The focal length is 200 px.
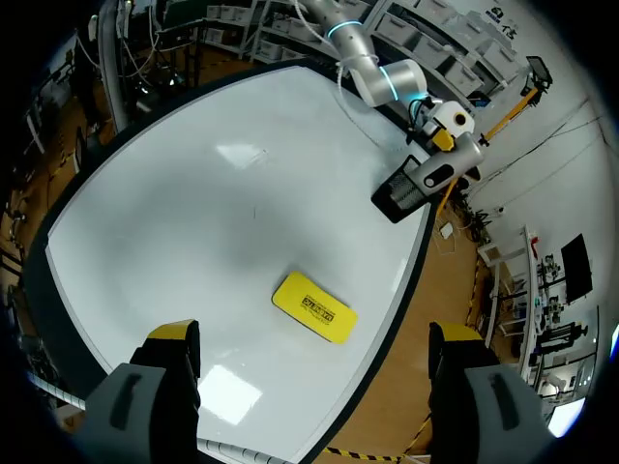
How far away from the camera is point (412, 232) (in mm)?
387

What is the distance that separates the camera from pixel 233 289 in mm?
238

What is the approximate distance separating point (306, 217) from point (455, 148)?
250 millimetres

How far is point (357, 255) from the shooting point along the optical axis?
319 millimetres

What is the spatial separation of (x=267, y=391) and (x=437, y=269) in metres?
1.689

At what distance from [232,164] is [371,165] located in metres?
0.288

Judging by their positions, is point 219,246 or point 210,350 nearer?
point 210,350

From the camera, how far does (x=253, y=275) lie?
0.254 meters

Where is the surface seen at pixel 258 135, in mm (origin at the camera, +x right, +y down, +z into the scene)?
(-106, -191, 342)

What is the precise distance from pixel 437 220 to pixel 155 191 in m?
2.046

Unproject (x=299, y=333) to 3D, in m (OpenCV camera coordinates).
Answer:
(-0.020, 0.126, 0.245)

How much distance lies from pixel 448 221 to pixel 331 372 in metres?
2.079

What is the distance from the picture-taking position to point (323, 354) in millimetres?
244

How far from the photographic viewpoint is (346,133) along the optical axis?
1.422 ft

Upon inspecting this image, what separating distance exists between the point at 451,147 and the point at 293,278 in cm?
27.8

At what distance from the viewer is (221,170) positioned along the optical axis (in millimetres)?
291

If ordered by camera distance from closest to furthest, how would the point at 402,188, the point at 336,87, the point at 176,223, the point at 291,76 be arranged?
the point at 176,223
the point at 402,188
the point at 291,76
the point at 336,87

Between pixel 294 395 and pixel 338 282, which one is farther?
pixel 338 282

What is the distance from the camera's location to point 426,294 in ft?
4.432

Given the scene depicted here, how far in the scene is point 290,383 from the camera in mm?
214

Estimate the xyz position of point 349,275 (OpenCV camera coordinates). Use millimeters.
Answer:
(53, 58, 302)

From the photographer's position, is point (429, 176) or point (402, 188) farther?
point (402, 188)

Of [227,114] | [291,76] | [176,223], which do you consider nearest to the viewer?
[176,223]
